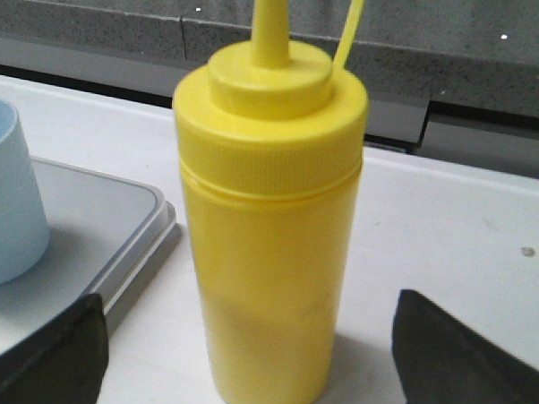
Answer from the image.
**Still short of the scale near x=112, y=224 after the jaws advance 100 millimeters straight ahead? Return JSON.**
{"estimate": true}

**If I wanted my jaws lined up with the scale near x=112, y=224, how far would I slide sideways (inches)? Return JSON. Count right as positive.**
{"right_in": -3.6}

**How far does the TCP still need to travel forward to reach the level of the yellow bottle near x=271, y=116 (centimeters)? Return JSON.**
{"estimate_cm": 2.6}

